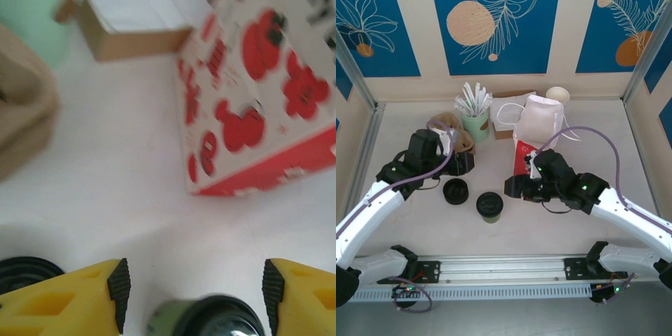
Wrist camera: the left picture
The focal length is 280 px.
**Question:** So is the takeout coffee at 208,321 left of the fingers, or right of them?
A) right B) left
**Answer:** A) right

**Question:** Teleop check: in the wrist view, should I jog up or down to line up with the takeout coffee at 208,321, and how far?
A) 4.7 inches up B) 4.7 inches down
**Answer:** B) 4.7 inches down

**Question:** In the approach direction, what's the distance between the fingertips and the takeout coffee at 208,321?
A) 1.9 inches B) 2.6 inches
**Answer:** B) 2.6 inches

